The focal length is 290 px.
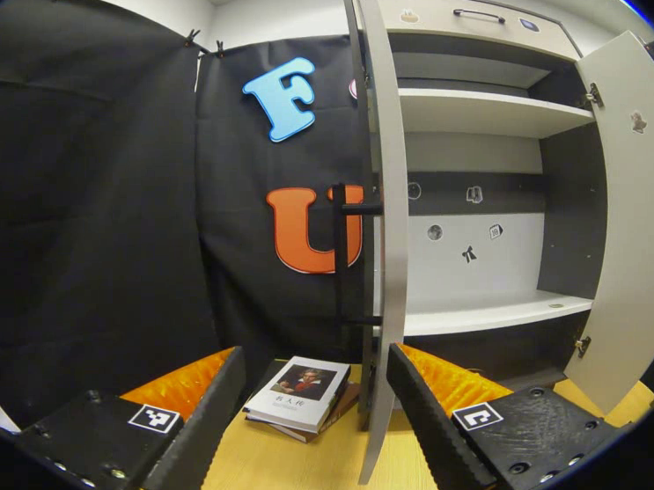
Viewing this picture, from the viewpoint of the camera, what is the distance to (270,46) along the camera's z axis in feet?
2.642

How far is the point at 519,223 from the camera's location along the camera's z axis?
2.063ft

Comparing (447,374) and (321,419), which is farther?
(321,419)

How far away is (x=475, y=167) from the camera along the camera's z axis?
2.037ft

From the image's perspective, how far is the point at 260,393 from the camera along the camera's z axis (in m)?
0.549

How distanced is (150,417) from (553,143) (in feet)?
2.778

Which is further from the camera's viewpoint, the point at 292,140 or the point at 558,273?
the point at 292,140

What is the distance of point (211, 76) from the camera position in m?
0.802

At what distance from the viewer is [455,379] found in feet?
0.340

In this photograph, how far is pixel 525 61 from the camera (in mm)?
356

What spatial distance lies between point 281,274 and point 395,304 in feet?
2.506

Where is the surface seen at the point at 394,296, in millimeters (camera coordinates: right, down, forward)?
(45, 40, 181)

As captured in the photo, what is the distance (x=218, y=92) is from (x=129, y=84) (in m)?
0.367

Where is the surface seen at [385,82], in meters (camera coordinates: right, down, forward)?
(0.040, -0.123, 0.156)

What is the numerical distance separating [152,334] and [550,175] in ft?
3.928

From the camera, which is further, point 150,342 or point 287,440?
point 150,342

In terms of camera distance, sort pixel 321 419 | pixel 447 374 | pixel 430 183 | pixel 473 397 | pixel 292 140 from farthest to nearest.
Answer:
pixel 292 140, pixel 430 183, pixel 321 419, pixel 447 374, pixel 473 397

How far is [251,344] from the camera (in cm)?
96.9

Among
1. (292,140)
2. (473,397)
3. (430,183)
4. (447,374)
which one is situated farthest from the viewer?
(292,140)

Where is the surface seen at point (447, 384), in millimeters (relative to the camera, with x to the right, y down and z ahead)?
(53, 70, 101)

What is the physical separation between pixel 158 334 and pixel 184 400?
2.514 ft

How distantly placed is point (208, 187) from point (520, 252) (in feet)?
3.177

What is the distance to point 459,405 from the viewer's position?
0.272 ft
